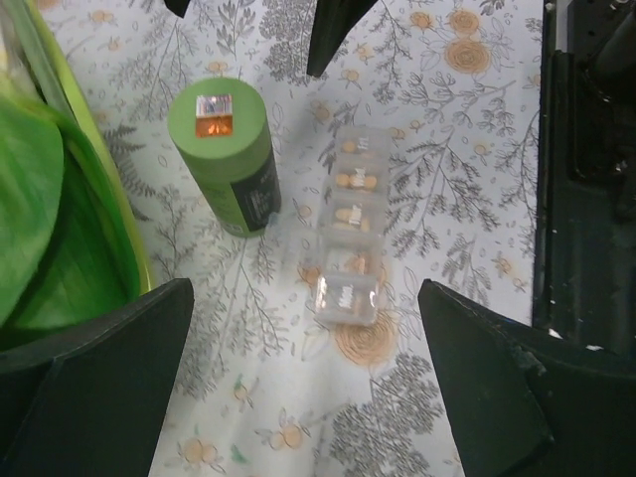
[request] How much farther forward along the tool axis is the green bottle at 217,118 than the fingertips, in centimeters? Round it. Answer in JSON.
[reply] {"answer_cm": 9}
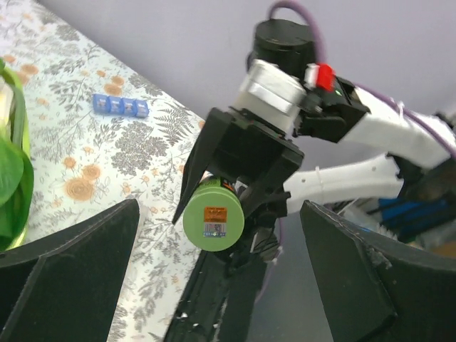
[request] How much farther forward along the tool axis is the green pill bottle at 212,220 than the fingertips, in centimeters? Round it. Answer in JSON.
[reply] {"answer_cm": 3}
